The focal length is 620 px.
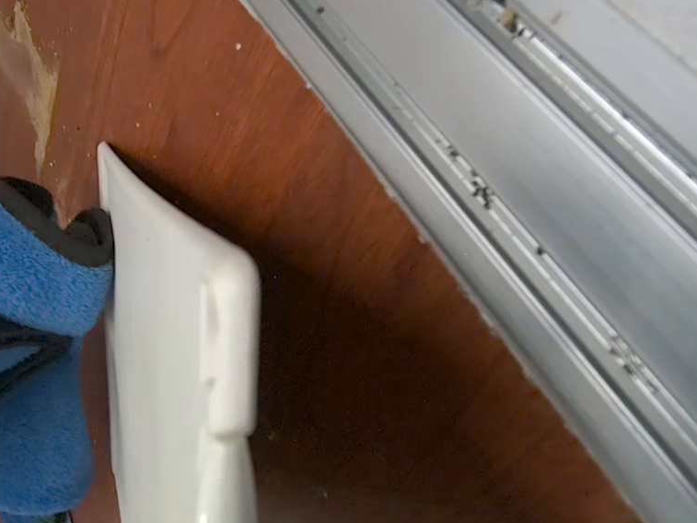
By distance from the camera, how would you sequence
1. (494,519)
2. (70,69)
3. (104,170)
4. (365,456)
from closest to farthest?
(494,519)
(365,456)
(104,170)
(70,69)

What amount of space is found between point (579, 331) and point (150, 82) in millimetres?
183

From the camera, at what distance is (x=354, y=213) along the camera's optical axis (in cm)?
17.6

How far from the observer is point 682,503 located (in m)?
0.130

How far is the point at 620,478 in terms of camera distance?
136mm

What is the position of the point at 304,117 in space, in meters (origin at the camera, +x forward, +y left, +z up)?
(0.183, 0.014, 0.039)

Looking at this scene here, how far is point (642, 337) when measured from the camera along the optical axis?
0.426 ft

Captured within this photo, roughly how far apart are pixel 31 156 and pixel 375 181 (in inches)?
11.07

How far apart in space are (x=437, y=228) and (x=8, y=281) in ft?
0.590

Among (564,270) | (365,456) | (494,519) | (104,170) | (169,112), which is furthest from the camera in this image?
(104,170)

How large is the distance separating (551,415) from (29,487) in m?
0.235

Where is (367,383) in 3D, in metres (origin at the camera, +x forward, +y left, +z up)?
(0.181, -0.004, -0.033)

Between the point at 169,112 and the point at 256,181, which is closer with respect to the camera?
the point at 256,181

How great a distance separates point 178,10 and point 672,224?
0.568 feet

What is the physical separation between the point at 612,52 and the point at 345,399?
0.110 m

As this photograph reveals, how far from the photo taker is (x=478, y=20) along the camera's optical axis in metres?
0.142

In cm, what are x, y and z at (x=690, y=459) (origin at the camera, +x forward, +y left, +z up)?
(12.8, -6.0, -3.4)

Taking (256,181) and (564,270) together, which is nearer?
(564,270)

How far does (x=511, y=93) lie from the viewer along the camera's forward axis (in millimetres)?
140

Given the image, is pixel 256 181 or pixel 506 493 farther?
pixel 256 181

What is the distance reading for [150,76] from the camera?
0.242 meters

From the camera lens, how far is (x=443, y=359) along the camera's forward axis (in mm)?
162

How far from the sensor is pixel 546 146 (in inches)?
5.36
